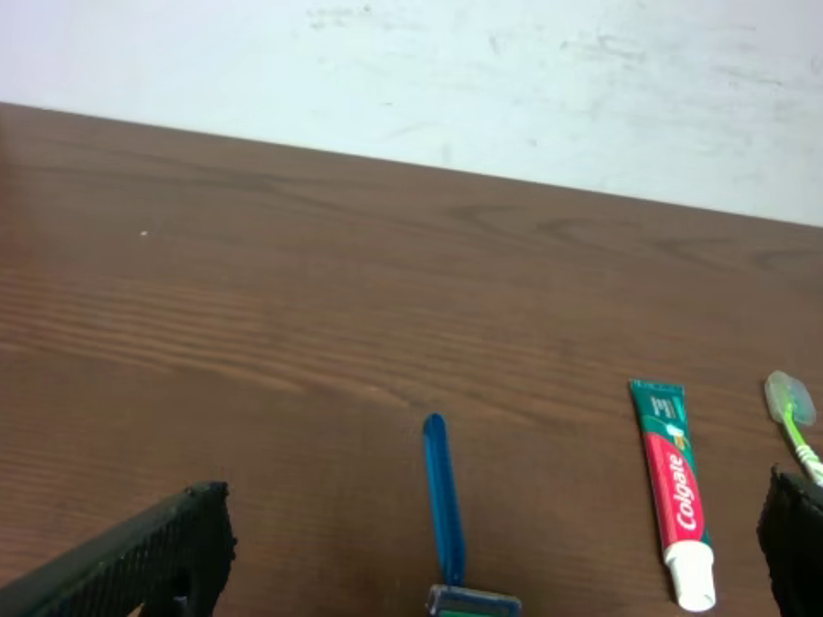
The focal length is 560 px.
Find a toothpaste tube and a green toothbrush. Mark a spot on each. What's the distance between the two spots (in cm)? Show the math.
Toothpaste tube: at (659, 396), depth ≈ 34.0 cm
Green toothbrush: at (792, 408), depth ≈ 34.7 cm
Gap in the image plane ≈ 8.7 cm
Depth gap = 34.7 - 34.0 = 0.7 cm
Distance = √(gap in the image plane² + depth gap²) = √(8.7² + 0.7²) = 8.7 cm
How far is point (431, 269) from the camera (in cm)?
43.9
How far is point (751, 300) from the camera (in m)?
0.468
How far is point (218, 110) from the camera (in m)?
0.570
